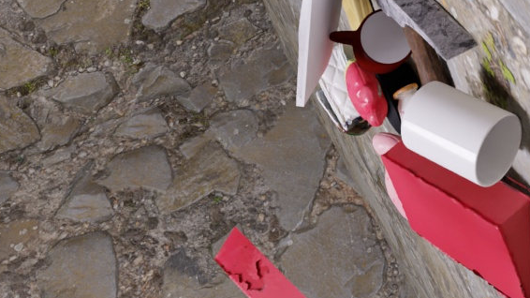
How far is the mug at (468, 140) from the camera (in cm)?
84.2
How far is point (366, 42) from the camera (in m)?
1.058
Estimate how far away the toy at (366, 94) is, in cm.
115.8
